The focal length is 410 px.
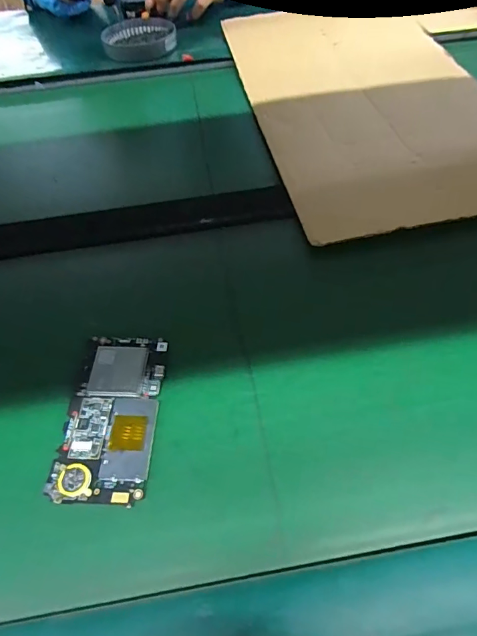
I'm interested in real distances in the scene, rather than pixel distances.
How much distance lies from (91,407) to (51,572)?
0.10 metres

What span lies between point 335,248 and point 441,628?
0.29 meters

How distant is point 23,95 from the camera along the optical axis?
1.906ft

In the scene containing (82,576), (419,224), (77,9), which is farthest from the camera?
(77,9)

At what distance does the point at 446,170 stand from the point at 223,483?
0.38m

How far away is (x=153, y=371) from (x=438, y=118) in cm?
44.5

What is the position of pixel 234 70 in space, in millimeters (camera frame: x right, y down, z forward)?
(-5, -357, 590)

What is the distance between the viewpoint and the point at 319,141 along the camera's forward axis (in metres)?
0.48

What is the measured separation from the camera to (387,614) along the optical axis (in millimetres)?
223

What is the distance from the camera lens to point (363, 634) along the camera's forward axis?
0.716 feet

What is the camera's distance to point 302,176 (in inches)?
17.18

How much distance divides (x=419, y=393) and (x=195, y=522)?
17.7 cm

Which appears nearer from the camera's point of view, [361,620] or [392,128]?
[361,620]

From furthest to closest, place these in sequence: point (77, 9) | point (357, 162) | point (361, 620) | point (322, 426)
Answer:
point (77, 9) > point (357, 162) > point (322, 426) > point (361, 620)

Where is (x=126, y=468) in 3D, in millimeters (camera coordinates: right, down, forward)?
(-75, 101, 275)

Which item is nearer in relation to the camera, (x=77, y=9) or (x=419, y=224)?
(x=419, y=224)

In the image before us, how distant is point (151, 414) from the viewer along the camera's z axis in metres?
0.29

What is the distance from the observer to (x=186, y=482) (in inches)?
10.57

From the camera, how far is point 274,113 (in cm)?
51.9

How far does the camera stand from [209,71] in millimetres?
593

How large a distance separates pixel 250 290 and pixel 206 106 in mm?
314

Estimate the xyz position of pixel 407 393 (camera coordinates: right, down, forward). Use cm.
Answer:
(12.1, 5.5, 29.4)

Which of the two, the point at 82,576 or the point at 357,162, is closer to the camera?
the point at 82,576
